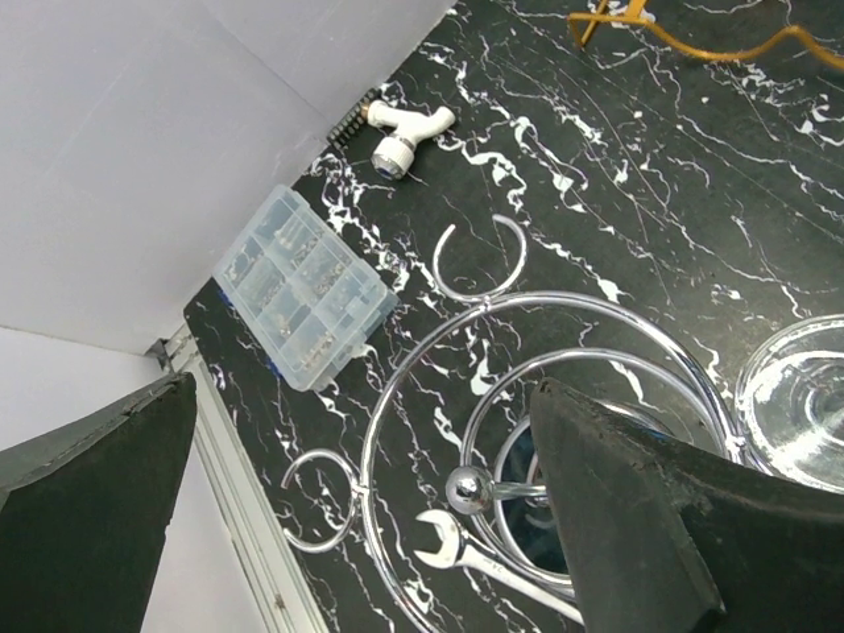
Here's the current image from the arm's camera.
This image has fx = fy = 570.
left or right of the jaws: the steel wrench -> right
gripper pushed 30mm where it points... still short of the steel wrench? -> yes
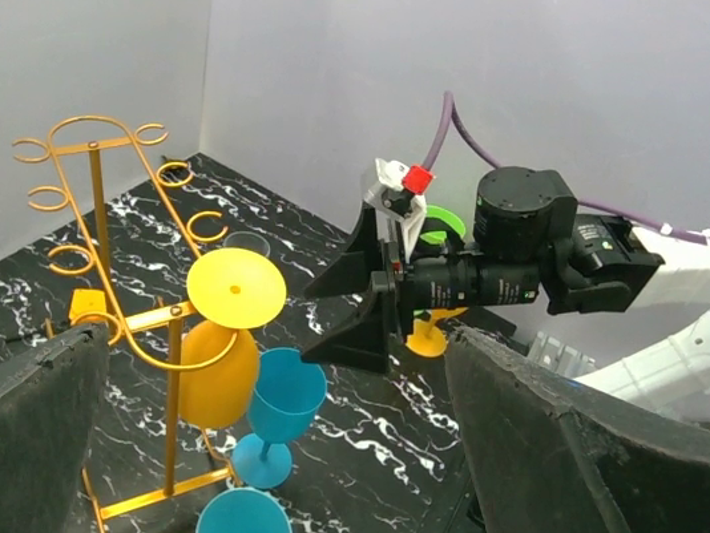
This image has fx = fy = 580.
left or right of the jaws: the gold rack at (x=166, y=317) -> left
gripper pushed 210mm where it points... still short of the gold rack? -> no
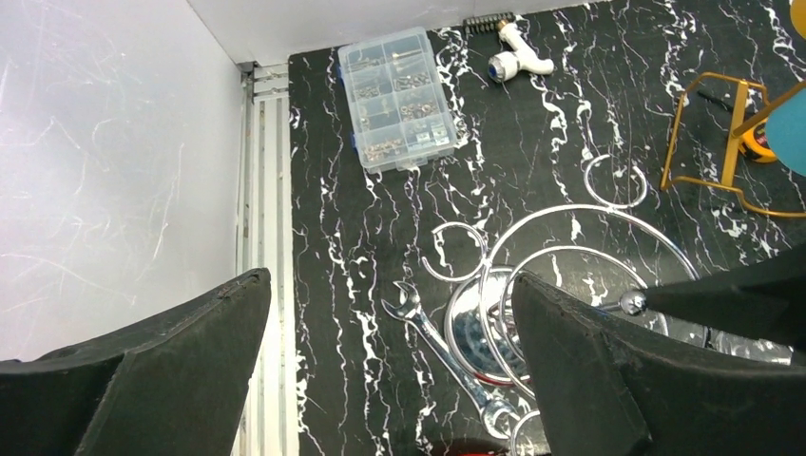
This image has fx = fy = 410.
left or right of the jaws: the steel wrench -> right
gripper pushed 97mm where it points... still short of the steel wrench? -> no
